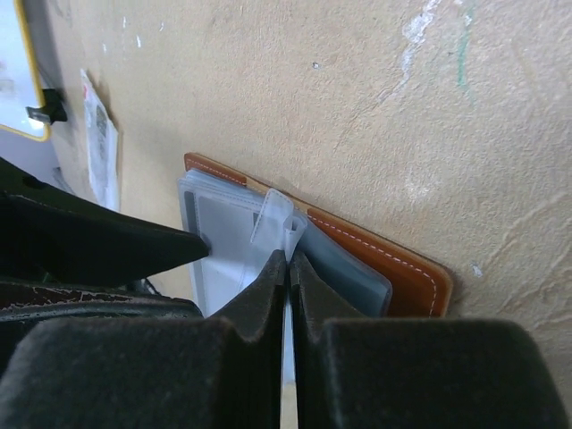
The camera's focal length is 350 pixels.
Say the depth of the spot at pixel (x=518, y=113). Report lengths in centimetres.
7.6 centimetres
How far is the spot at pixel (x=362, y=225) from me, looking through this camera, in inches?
4.8 inches
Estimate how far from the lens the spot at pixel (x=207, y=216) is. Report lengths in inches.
6.9 inches
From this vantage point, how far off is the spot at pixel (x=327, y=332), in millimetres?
37 millimetres
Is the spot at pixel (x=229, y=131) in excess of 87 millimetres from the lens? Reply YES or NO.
YES
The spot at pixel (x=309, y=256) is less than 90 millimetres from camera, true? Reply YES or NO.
NO
